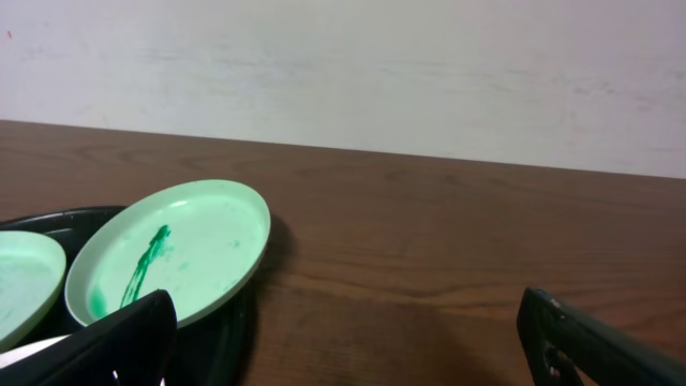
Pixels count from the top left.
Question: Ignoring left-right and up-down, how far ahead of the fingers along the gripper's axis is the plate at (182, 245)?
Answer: 22.2 cm

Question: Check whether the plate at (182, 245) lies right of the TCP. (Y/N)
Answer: N

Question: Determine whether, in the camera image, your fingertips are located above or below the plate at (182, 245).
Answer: below

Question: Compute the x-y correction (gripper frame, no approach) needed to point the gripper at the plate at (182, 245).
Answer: 16.0 cm left, then 12.3 cm down

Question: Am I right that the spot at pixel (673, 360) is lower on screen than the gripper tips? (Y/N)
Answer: Y

